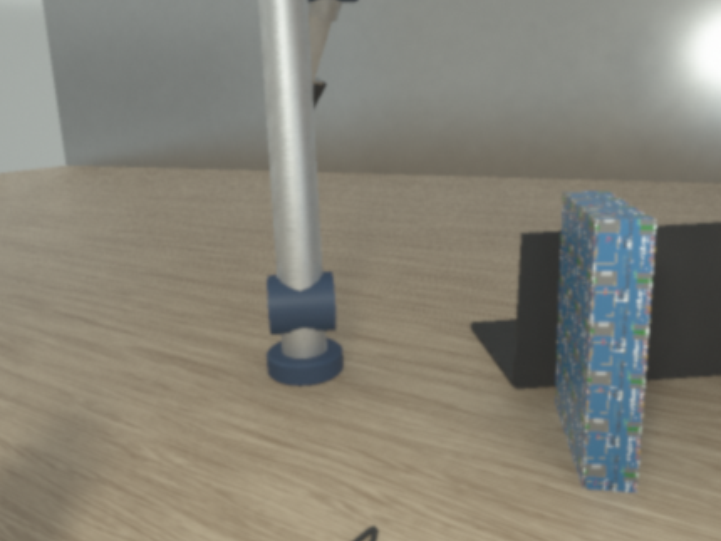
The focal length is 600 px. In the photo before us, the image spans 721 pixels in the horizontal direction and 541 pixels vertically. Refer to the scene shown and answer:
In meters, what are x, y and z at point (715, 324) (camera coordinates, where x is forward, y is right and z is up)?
(0.842, 0.488, -0.072)

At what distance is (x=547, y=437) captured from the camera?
2.409ft

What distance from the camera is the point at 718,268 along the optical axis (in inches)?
31.95

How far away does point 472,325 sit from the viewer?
1066 millimetres

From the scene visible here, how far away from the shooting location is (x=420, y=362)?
95.1 cm

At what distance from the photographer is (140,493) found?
2.144 ft

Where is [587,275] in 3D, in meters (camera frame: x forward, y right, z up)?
(0.599, 0.225, -0.004)

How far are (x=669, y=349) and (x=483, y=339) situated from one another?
0.273m

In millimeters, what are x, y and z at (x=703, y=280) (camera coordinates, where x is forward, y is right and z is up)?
(816, 459, -12)

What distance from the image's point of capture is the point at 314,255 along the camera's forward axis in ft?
2.854

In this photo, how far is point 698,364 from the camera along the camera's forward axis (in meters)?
0.864

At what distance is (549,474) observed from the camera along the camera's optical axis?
665 mm

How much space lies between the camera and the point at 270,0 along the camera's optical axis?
0.789 meters

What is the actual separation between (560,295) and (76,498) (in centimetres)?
60.5
